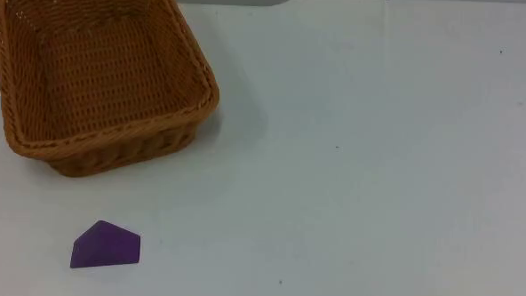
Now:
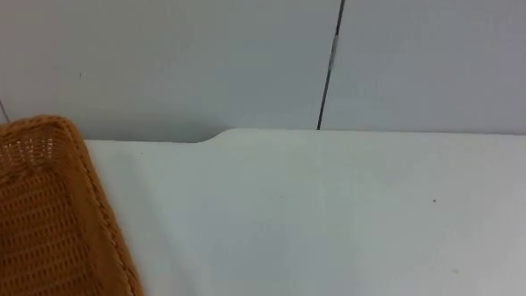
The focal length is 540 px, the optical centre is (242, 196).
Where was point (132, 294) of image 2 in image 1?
[207, 83]
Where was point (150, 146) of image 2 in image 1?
[225, 7]
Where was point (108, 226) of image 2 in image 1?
[186, 39]
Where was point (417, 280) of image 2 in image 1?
[480, 108]
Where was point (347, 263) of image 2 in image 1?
[411, 94]
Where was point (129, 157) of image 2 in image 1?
[205, 15]
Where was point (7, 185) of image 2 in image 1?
[96, 28]
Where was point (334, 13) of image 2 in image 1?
out of view
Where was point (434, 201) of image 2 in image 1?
[501, 52]
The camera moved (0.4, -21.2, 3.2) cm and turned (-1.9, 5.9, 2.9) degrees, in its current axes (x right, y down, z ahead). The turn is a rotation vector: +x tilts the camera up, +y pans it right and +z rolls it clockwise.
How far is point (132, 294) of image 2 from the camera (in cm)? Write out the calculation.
Same point in image 1: (207, 83)
Lens distortion: small
Corrected for the turn = (207, 83) rotated by (1.9, -5.9, -2.9) degrees = (144, 66)
Disparity in y = 66 - 294 = -228 px
Pixels from centre = 66 - 196 = -130 px
Depth = (focal length × move down - pixels from centre × move ahead) / disparity = (540 × (-21.2) - (-130) × 3.2) / (-228) = (-11448 - (-416)) / (-228) = -11032 / (-228) = 48.4 cm
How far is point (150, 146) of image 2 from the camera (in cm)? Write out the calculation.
Same point in image 1: (225, 7)
Lens distortion: small
Corrected for the turn = (225, 7) rotated by (1.9, -5.9, -2.9) degrees = (158, -13)
Disparity in y = -13 - 146 = -159 px
Pixels from centre = -13 - 196 = -209 px
Depth = (focal length × move down - pixels from centre × move ahead) / disparity = (540 × (-21.2) - (-209) × 3.2) / (-159) = (-11448 - (-668.8)) / (-159) = -10779.2 / (-159) = 67.8 cm
